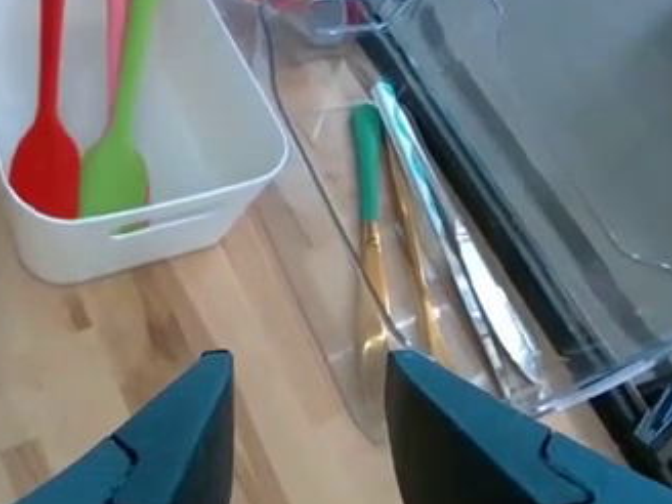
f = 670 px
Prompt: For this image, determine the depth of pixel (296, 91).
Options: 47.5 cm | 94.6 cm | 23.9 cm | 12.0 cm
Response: 47.5 cm

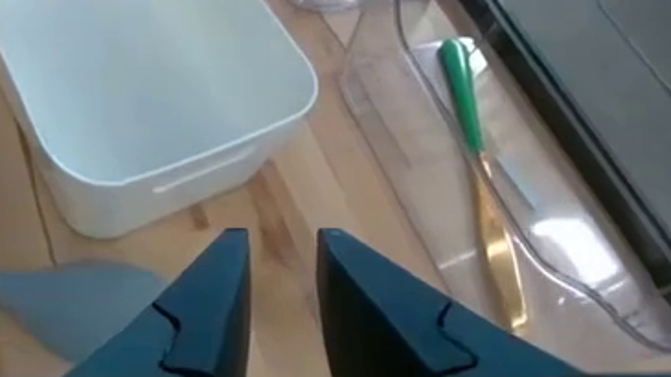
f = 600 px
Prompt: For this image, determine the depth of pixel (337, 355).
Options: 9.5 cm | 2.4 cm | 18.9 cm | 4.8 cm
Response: 9.5 cm

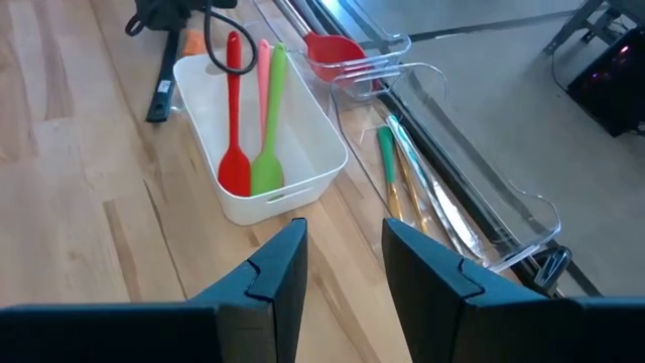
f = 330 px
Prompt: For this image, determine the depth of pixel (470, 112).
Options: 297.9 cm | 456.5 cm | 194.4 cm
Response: 194.4 cm

